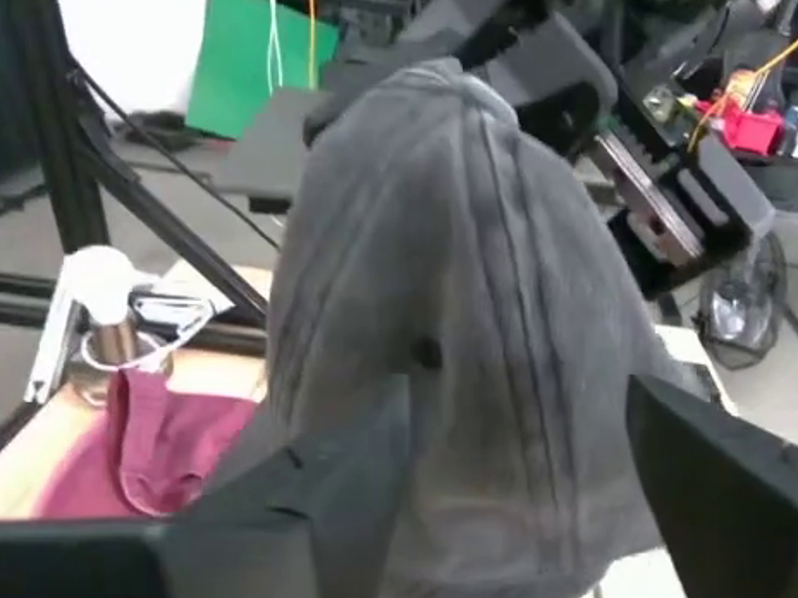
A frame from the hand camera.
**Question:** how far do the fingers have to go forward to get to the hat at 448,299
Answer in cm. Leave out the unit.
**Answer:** 1.0

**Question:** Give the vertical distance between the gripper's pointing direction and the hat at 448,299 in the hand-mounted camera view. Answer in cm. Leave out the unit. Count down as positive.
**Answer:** -1.6

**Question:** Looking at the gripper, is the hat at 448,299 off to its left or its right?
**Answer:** left

